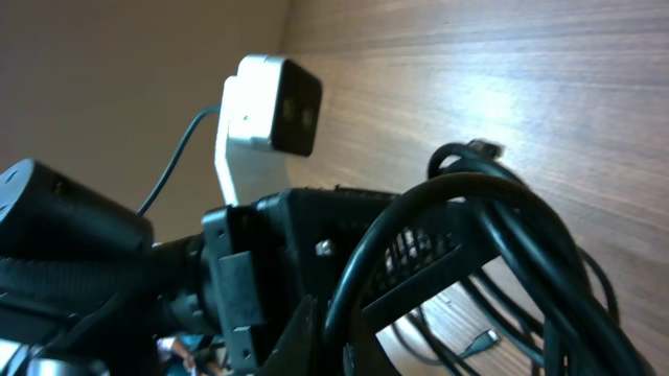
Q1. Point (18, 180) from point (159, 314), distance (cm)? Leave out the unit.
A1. 8.6

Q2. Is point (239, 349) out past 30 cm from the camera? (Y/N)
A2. N

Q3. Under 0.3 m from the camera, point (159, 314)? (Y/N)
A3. Y

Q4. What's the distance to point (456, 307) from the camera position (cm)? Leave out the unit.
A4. 40.8

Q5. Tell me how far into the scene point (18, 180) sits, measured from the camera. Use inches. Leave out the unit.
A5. 5.5

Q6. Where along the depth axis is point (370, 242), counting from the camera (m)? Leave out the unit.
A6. 0.079

